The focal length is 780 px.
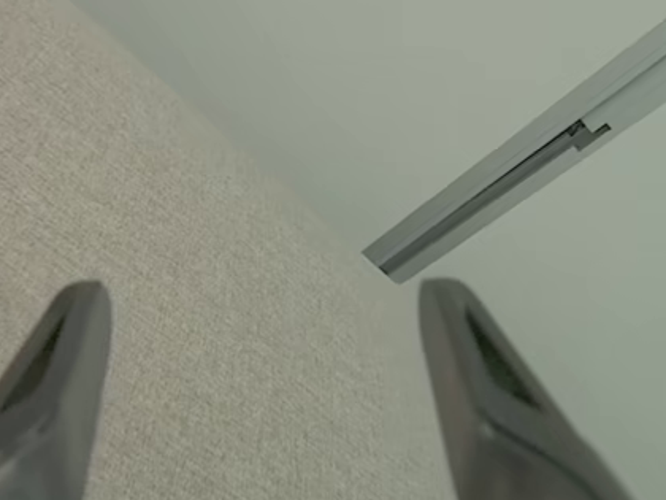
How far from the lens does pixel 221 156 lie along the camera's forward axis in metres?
0.40

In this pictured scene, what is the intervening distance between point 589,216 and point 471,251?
11.9 cm

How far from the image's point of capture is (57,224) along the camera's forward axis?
26.1 centimetres

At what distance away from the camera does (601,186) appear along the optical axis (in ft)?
2.53

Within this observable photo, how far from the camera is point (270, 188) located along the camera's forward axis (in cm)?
42.5

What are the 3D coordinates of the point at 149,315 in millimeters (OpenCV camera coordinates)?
(-64, 23, 269)

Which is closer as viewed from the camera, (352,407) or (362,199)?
(352,407)

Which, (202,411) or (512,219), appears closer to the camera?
(202,411)

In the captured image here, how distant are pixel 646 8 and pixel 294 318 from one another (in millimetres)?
495

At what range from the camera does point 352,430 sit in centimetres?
32.4

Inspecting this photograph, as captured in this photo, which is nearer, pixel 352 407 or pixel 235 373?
pixel 235 373

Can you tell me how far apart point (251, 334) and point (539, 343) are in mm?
630

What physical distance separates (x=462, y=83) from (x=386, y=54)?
0.07 meters

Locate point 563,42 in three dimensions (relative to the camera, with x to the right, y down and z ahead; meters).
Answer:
(0.201, -0.182, 0.690)

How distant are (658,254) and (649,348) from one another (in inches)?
4.83

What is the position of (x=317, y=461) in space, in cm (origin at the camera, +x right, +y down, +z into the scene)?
(-0.6, 7.9, 29.2)

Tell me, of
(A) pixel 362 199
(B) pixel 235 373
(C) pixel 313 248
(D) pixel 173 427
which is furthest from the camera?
(A) pixel 362 199

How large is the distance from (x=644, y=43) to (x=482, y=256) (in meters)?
0.25

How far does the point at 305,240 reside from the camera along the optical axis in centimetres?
41.0

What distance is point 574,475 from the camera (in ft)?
0.25

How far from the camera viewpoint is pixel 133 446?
8.95 inches

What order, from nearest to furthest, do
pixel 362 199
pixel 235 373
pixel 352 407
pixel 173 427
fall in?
pixel 173 427 < pixel 235 373 < pixel 352 407 < pixel 362 199

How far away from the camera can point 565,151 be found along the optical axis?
755 millimetres
